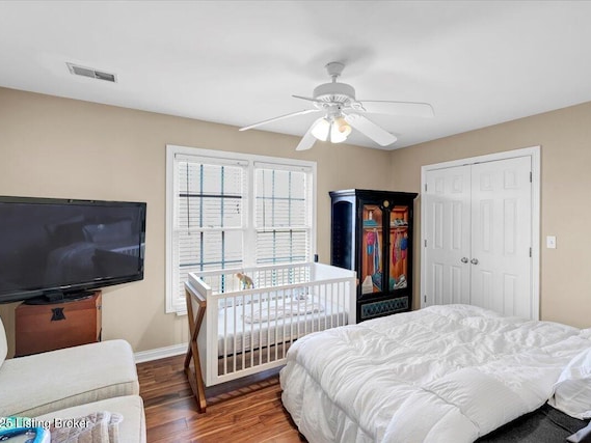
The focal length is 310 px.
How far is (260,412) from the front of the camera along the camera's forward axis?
84.8 inches

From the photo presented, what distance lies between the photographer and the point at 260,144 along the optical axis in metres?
3.54

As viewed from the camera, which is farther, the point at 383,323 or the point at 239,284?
the point at 239,284

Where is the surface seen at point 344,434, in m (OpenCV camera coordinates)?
(0.24, 1.04, 1.47)

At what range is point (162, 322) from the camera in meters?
3.09

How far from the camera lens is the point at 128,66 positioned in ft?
6.96

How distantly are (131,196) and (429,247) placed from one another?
3.52m

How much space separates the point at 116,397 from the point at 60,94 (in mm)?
2457

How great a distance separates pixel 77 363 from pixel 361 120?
234cm

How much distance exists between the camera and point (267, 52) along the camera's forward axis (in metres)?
1.89

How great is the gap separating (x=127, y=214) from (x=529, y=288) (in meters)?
3.90

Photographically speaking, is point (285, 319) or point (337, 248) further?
point (337, 248)

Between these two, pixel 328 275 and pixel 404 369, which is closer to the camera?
pixel 404 369

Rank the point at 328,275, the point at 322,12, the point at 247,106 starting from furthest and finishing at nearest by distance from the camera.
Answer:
the point at 328,275, the point at 247,106, the point at 322,12

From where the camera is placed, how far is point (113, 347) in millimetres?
2063

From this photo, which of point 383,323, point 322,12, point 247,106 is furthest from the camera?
point 247,106

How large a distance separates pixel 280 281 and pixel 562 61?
121 inches

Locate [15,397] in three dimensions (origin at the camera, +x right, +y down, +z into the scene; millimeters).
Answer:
(-1332, 841, 1498)

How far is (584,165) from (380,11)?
96.4 inches

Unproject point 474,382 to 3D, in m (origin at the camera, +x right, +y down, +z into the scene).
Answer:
(0.75, 0.67, 1.25)

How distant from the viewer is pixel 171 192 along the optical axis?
310 cm

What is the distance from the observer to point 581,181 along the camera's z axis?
2.61 metres

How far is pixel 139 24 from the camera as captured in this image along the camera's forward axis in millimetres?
1660
